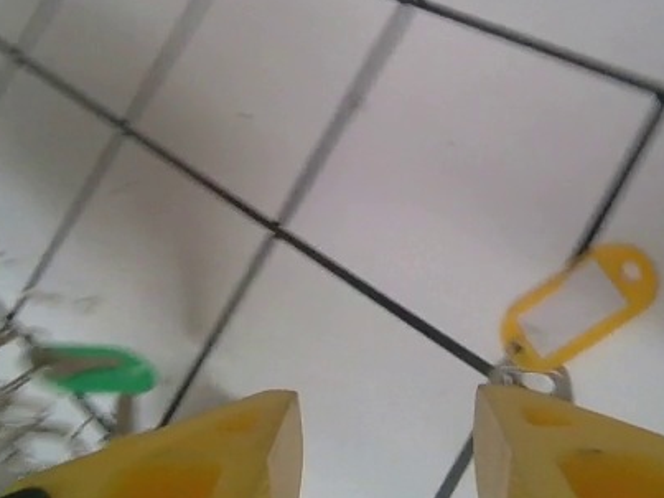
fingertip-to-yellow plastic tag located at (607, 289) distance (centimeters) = 11.6
